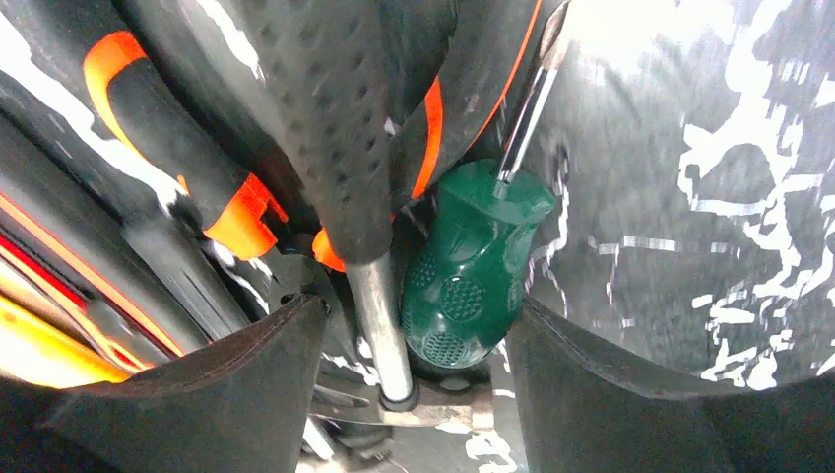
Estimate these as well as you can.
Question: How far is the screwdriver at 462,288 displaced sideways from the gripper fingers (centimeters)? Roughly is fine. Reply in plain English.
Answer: 2 centimeters right to line up with the screwdriver at 462,288.

